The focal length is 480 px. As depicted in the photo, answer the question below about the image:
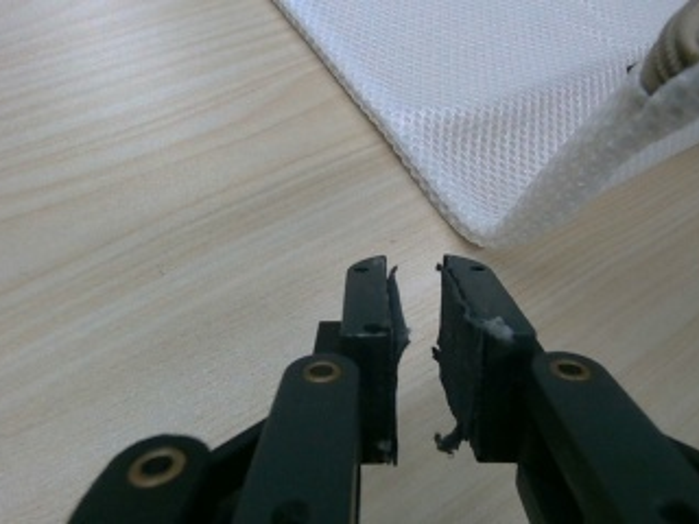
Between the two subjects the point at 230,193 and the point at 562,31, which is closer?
the point at 230,193

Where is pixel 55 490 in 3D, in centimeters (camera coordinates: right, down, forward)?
(-7.5, 5.9, 12.6)

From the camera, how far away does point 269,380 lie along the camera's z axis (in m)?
0.142

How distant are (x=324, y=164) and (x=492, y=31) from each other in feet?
0.364

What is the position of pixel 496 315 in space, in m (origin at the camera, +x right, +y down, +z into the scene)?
(0.024, 0.009, 0.075)

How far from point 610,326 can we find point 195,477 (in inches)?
5.68

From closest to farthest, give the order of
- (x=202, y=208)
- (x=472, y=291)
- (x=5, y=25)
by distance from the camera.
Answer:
(x=472, y=291) → (x=202, y=208) → (x=5, y=25)

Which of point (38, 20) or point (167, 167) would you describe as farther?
point (38, 20)

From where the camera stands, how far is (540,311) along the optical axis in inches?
6.10

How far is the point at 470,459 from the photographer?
13.3 centimetres

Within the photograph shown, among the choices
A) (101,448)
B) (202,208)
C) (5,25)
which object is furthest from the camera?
(5,25)

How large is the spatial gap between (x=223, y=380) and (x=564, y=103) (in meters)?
0.175

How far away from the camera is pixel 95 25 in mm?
205

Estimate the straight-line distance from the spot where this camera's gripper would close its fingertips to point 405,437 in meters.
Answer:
0.049

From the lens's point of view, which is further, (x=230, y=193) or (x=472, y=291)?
(x=230, y=193)

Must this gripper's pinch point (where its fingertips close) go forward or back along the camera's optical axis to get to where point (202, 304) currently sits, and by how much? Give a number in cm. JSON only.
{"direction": "forward", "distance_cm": 3.8}

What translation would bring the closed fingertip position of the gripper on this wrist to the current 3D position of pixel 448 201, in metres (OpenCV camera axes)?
(0.020, -0.029, 0.057)

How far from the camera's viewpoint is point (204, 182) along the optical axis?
172 millimetres

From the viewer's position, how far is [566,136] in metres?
0.192

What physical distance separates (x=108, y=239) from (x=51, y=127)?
0.179ft

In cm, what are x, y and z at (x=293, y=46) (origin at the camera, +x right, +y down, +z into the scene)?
(-2.4, -9.3, 20.7)

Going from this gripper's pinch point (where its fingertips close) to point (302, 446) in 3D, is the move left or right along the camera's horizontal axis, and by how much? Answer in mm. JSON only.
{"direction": "left", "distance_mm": 22}

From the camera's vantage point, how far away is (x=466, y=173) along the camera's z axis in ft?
0.584

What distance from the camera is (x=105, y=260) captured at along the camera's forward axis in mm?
156

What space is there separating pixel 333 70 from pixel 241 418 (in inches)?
5.60

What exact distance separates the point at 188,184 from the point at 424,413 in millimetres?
112

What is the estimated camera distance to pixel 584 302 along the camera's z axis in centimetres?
15.7
